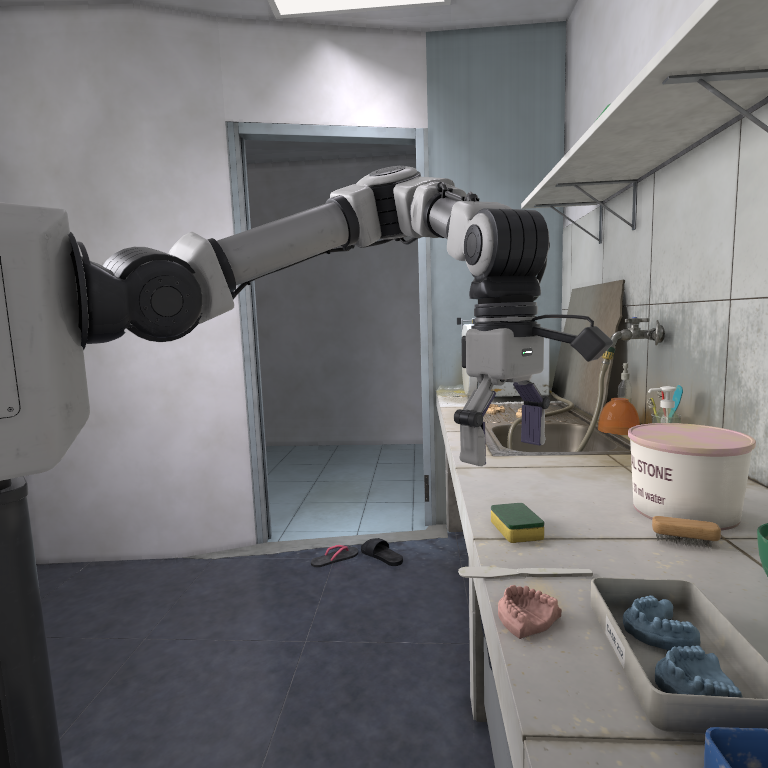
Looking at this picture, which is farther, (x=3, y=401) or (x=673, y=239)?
(x=673, y=239)

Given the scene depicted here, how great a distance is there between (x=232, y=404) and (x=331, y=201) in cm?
184.5

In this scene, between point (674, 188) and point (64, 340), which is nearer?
point (64, 340)

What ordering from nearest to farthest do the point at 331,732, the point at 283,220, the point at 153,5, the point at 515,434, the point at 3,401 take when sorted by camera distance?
the point at 3,401 < the point at 283,220 < the point at 331,732 < the point at 515,434 < the point at 153,5

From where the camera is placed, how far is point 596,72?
6.363 ft

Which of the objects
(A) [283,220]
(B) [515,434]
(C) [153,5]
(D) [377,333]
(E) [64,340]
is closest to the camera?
(E) [64,340]

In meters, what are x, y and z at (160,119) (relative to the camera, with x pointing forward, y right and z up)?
(2.134, -0.988, 1.170)

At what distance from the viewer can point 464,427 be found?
1.555 ft

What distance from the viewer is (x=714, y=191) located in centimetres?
118.1

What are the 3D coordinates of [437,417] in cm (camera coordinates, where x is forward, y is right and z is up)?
(257.9, 28.6, -17.9)

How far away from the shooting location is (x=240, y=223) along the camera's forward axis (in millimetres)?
2293

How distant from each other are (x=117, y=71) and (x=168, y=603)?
227.5cm

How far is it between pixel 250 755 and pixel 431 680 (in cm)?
56.1

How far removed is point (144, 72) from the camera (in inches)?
82.45

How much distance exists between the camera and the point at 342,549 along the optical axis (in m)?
2.314

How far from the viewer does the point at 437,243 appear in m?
2.458

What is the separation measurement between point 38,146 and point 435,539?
102.00 inches

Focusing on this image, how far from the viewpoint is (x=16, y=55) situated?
2069 millimetres

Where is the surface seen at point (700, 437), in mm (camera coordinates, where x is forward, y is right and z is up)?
(881, 578, -98)

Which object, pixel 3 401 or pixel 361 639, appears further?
pixel 361 639

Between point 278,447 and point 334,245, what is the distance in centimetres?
392.1

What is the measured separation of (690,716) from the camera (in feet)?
1.419

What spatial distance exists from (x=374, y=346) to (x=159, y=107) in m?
2.510
